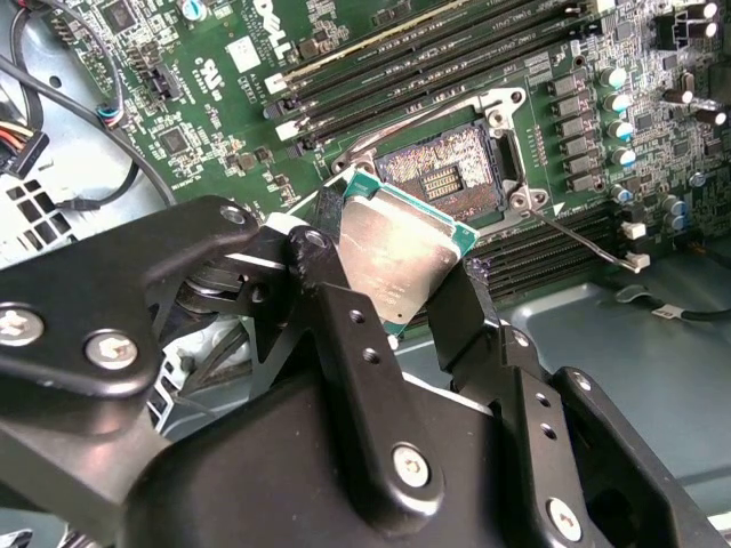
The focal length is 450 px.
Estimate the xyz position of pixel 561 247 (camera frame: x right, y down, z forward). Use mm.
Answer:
(113, -14, 259)

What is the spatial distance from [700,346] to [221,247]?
223mm

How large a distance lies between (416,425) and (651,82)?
23.0 centimetres

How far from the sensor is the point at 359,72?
0.213 m

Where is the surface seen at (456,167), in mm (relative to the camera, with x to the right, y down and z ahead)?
(48, -55, 236)

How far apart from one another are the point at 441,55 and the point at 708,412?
0.192 m

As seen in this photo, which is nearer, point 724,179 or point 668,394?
point 668,394

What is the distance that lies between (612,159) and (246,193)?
0.639 feet

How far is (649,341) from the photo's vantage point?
22.3 centimetres

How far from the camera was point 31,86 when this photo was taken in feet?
0.655

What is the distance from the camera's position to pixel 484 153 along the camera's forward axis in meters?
0.232

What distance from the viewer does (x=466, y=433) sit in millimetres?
86

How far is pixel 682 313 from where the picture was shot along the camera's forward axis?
0.225m

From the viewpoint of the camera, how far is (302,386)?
0.256 feet

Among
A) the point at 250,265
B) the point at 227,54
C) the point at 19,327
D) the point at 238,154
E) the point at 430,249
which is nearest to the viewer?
the point at 19,327

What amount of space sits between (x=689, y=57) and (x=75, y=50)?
0.292 metres

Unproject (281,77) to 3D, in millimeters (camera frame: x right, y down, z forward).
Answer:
(-37, -87, 201)

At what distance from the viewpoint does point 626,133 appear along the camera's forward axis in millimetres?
223

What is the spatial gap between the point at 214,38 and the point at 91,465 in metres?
0.206

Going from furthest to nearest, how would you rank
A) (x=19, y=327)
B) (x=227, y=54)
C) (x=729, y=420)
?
(x=227, y=54)
(x=729, y=420)
(x=19, y=327)

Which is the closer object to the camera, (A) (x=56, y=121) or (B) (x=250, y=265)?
(B) (x=250, y=265)

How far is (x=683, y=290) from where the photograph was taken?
0.237 meters

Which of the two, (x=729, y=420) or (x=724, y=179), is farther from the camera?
(x=724, y=179)
